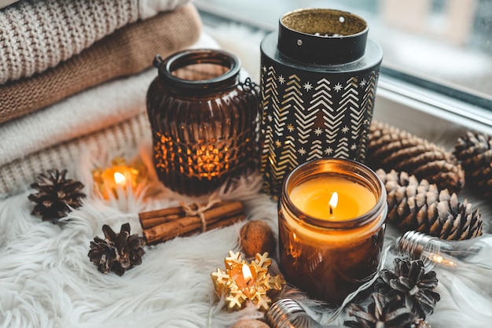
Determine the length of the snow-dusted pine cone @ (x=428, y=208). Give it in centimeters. 9.6
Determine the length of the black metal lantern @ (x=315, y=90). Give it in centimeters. 15.3
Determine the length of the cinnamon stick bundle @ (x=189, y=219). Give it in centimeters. 8.6
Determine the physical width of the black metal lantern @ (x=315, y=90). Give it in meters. 0.090
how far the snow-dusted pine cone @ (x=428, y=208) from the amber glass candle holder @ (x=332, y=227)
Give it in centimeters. 10.9
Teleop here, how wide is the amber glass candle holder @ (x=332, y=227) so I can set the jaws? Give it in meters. 0.078
